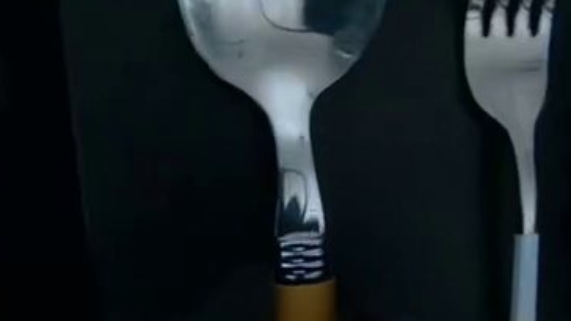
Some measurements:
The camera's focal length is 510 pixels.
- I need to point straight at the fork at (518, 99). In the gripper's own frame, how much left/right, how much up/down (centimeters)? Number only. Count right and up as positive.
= +4.7, +3.8
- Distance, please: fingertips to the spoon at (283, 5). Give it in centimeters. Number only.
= 5.8
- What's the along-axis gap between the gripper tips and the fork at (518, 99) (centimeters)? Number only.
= 1.7
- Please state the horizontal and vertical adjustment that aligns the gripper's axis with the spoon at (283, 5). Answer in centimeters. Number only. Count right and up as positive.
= -0.6, +5.7
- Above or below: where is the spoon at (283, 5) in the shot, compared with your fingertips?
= above
